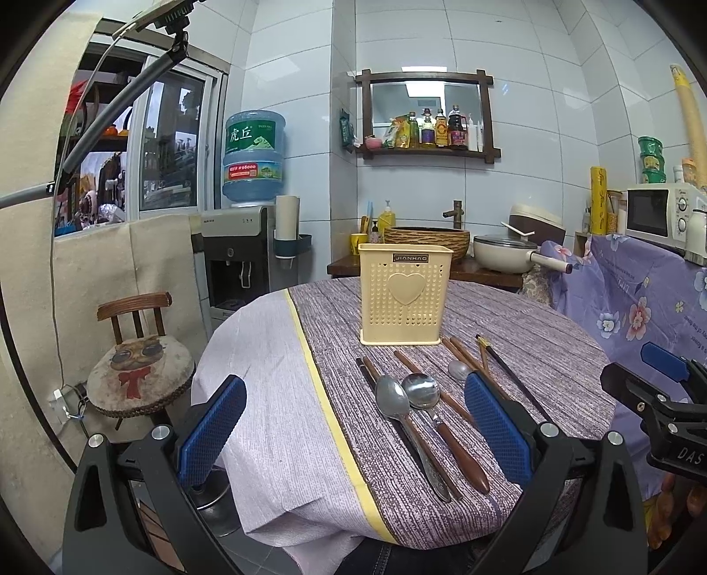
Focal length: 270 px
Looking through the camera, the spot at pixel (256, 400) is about twenty-eight centimetres away.
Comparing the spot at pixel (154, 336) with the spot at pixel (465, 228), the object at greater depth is the spot at pixel (465, 228).
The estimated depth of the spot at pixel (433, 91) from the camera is one hundred twelve centimetres.
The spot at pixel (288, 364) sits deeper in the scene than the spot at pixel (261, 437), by fourteen centimetres.
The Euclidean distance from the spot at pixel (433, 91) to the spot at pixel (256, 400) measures one hundred fifty-nine centimetres.
